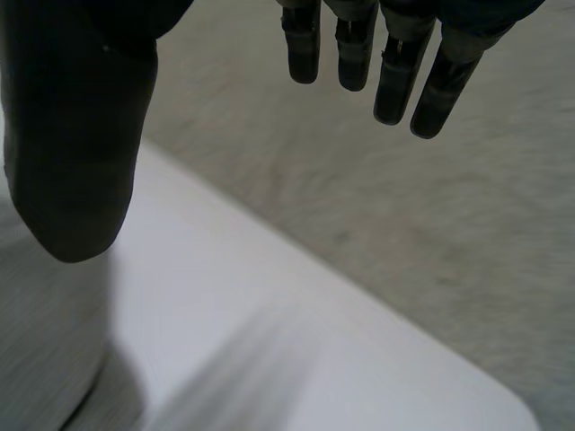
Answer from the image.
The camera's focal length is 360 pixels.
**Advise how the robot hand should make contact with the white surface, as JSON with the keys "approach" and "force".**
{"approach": "move down slowly with the fingertips clear of the edge", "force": "light"}

**The spot at pixel (388,258) vs the spot at pixel (348,350): how much deeper into the scene is the first? I need it in centimeters. A rough figure will do. Tell me briefly.**
Estimated 15 cm.

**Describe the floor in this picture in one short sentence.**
It is a dull grey-beige surface with faint, blurry mottling.

**Estimate how far from the lens the spot at pixel (535,268) is. I need it in centimeters. A rough figure will do. Tell me briefly.**
59 cm, roughly.

**From where this photo was taken, how far away is the spot at pixel (267,417)? I need it in centimeters. A rough figure will do. Tell me briefly.**
Approximately 37 cm.

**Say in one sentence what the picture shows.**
Dark robotic fingers reach in from the top of the frame above a blurry white flat surface with a rounded corner and a greyish floor beyond it.

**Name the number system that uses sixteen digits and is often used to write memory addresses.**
Hexadecimal

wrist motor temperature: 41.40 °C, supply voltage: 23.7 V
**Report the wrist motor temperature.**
The wrist motor temperature is 41.40 °C.

